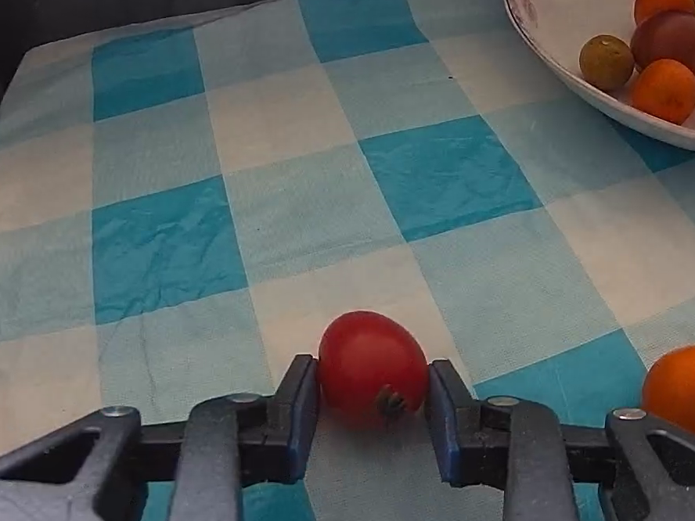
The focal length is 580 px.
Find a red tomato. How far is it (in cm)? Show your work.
Position in the image: (372, 366)
Edge pixels: (372, 310), (372, 429)
Span in pixels = 429 - 310 = 119 px
Physical span: about 2.9 cm
Depth = focal length * physical span / span in pixels = 580 * 2.9 / 119 = 14.1 cm
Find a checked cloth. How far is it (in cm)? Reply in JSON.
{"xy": [226, 163], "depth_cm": 22.1}
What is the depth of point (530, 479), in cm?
7.6
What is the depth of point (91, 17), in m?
0.269
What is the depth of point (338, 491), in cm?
14.4
